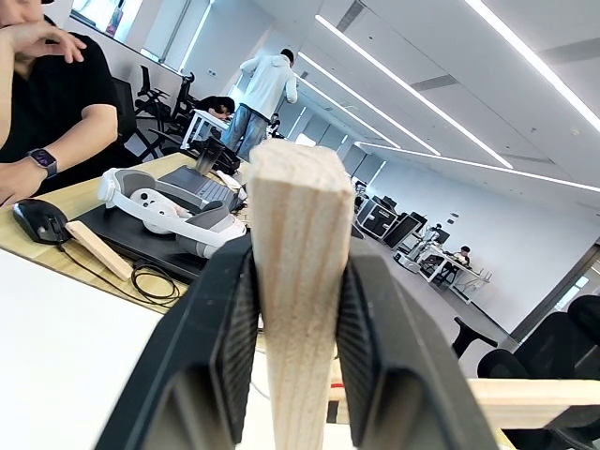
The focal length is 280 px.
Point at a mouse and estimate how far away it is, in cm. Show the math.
Position in the image: (40, 219)
Opposite edges: (28, 234), (55, 207)
Size in pixels = sqrt((55 - 28)^2 + (234 - 207)^2) = 38 px
True size: about 6.5 cm
Depth = focal length * true size / size in pixels = 280 * 6.5 / 38 = 47.9 cm
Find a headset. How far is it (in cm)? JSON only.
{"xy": [129, 189], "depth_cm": 60.7}
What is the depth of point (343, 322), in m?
0.07
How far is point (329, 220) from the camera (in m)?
0.07
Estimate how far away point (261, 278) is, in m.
0.08
